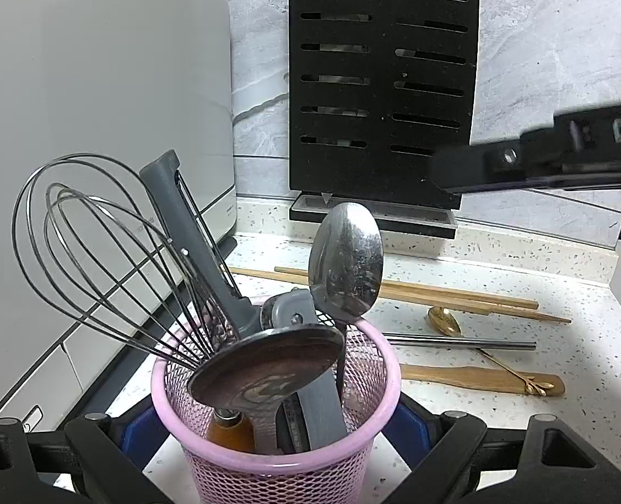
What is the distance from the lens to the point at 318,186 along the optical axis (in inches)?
15.13

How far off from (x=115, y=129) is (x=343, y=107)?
0.20 m

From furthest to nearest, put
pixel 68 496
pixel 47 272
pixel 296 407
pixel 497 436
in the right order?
pixel 47 272 > pixel 296 407 > pixel 497 436 > pixel 68 496

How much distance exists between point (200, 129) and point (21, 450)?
31.1 cm

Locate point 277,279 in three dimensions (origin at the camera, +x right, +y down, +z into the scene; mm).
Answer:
(-30, 25, 380)

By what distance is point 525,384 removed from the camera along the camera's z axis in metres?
0.26

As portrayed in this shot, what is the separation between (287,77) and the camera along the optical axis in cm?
39.0

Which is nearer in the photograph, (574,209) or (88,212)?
(88,212)

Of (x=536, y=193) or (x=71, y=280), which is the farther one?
(x=536, y=193)

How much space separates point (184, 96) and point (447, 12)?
0.23m

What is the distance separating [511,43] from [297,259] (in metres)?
0.31

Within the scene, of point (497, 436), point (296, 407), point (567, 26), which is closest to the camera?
point (497, 436)

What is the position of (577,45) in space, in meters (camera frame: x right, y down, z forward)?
(0.268, -0.216, 0.312)

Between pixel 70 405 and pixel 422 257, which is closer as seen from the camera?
pixel 70 405

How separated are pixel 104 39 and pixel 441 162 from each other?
0.19 meters

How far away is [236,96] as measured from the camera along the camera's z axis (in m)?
0.41

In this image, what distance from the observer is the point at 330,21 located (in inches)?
12.35

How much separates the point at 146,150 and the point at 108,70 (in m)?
0.07

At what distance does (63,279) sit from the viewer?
190 millimetres

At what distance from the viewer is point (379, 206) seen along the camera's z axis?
404mm

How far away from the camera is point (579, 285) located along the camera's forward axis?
1.294ft

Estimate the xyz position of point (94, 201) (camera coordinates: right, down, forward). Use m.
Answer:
(-0.121, -0.032, 0.210)

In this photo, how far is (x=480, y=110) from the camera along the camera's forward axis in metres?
0.37
